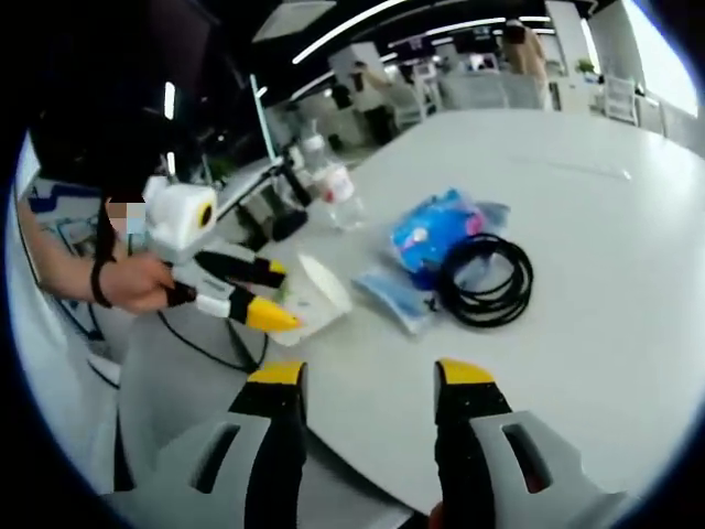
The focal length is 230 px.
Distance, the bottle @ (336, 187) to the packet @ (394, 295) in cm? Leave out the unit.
20.6

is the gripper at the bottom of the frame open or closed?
It's open, with a clear gap between the two jaws.

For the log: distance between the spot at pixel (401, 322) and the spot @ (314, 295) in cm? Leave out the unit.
9.9

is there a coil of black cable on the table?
Yes, a looped black cable is lying on the table.

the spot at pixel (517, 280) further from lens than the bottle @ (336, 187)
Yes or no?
no

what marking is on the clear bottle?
It has a red and white label around it.

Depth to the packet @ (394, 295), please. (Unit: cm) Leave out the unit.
25.4

